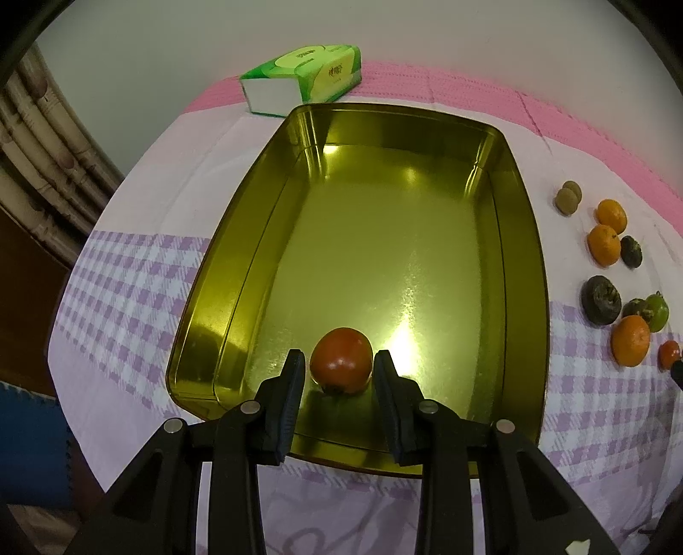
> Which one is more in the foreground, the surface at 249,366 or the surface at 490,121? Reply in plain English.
Looking at the surface at 249,366 and the surface at 490,121, the camera sits closer to the surface at 249,366.
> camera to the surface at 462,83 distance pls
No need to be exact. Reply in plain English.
Relative to the camera, the surface at 462,83 sits at a depth of 11 in.
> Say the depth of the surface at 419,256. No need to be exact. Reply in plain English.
Relative to the camera, the surface at 419,256 sits at a depth of 6 in.
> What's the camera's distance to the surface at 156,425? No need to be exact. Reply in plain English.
Along the camera's viewing axis, the surface at 156,425 is 5 in out.
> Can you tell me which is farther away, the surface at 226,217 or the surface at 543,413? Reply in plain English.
Comparing the surface at 226,217 with the surface at 543,413, the object at greater depth is the surface at 226,217.
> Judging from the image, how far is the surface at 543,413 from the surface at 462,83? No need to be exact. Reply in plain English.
The 3D distance between the surface at 543,413 and the surface at 462,83 comes to 17 in.
